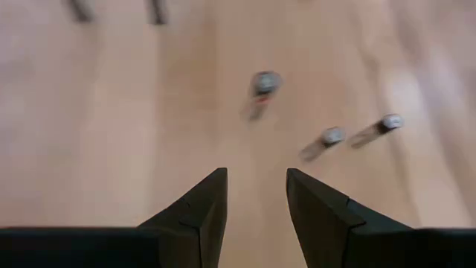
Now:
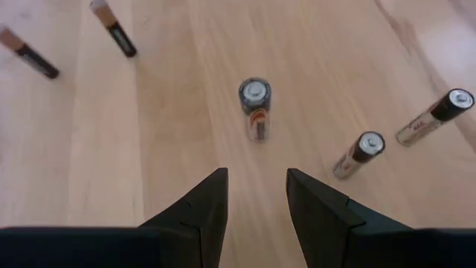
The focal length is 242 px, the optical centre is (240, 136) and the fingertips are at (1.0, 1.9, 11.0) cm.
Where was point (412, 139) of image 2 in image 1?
[359, 143]
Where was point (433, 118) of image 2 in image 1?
[376, 131]
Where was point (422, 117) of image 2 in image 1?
[369, 128]
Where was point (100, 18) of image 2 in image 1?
out of view
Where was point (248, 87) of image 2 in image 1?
[261, 77]
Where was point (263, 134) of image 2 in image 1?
[260, 115]
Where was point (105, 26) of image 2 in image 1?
out of view
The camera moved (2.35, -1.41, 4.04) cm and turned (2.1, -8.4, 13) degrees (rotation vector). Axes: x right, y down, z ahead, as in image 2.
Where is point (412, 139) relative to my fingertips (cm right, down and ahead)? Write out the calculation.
In image 1: (359, 143)
Lens distortion: small
Corrected for the turn = (359, 143) rotated by (-2.1, 8.4, -13) degrees = (406, 119)
Shift in y = 119 - 139 = -20 px
Pixels from centre = 119 - 136 = -17 px
Depth = (focal length * move down - pixels from centre * move ahead) / shift = (242 * (-1.41) - (-17) * 4.04) / (-20) = (-341.22 - (-68.68)) / (-20) = -272.54 / (-20) = 13.6 cm
Right of the camera = (x - centre x) * depth / focal length = (412 - 240) * 13.6 / 242 = 9.7 cm
Down from the camera = (y - centre y) * depth / focal length = (139 - 136) * 13.6 / 242 = 0.2 cm
Offset = (right, down, depth) - fingertips = (9.7, 0.2, 13.6) - (1.0, 1.9, 11.0) = (8.7, -1.7, 2.6) cm
Would the fingertips close on that exact spot? no
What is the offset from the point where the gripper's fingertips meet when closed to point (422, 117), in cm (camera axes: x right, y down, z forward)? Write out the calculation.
In image 1: (369, 128)
Lens distortion: small
Corrected for the turn = (369, 128) rotated by (-2.1, 8.4, -13) degrees = (413, 101)
Shift in y = 101 - 117 = -16 px
Pixels from centre = 101 - 136 = -35 px
Depth = (focal length * move down - pixels from centre * move ahead) / shift = (242 * (-1.41) - (-35) * 4.04) / (-16) = (-341.22 - (-141.4)) / (-16) = -199.82 / (-16) = 12.5 cm
Right of the camera: about 9.6 cm
Down from the camera: about -1.0 cm
Offset = (right, down, depth) - fingertips = (9.6, -1.0, 12.5) - (1.0, 1.9, 11.0) = (8.6, -2.9, 1.5) cm
Would the fingertips close on that exact spot? no
